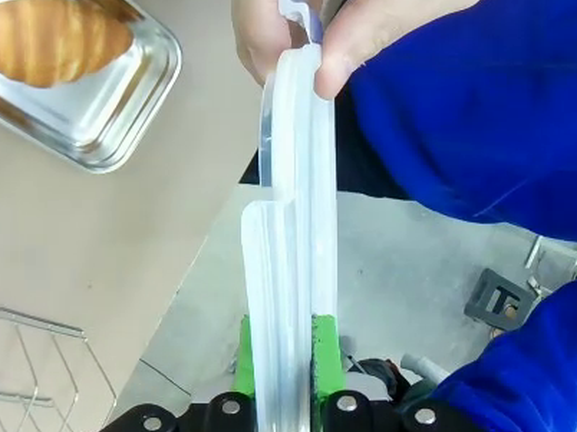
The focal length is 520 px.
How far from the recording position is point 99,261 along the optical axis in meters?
0.460

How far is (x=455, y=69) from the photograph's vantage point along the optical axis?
1.462 ft

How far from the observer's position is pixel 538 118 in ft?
1.293

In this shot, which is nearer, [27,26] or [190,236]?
[27,26]

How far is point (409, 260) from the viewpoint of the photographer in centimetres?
256.0

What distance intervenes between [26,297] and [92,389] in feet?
0.447

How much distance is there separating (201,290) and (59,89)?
54.40 inches

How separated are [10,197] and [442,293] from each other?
2.839 meters

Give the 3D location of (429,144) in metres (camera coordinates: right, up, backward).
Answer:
(0.139, 0.069, -0.495)

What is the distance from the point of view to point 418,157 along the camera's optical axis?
521 millimetres

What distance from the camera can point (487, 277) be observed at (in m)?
3.154

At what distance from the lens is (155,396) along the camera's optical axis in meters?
1.724

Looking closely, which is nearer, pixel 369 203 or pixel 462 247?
pixel 369 203

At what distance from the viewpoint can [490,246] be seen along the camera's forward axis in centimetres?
318.4

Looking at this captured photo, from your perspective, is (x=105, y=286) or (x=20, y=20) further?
(x=105, y=286)

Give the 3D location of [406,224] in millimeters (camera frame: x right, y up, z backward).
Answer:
(566, -44, -2442)

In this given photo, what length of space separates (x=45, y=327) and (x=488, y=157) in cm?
43.7
